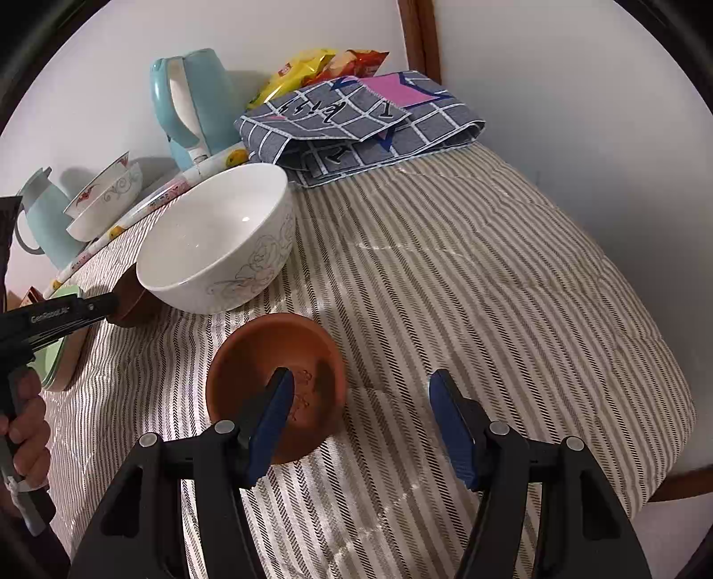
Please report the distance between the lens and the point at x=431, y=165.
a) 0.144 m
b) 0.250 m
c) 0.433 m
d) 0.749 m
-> b
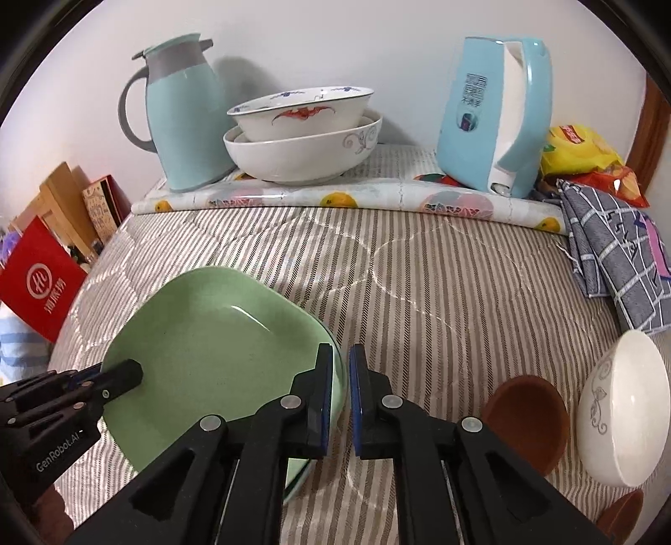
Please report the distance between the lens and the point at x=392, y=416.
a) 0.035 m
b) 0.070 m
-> b
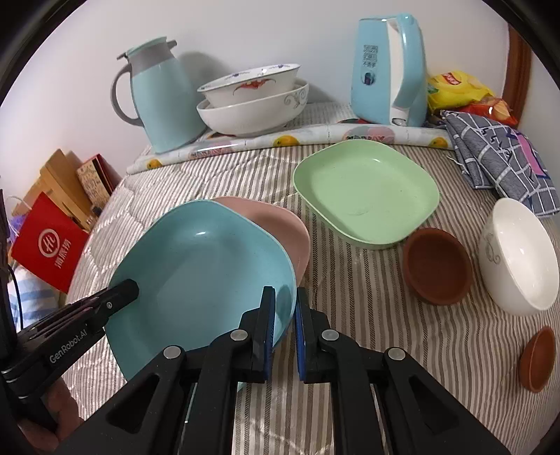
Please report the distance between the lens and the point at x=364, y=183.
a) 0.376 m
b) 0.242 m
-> b
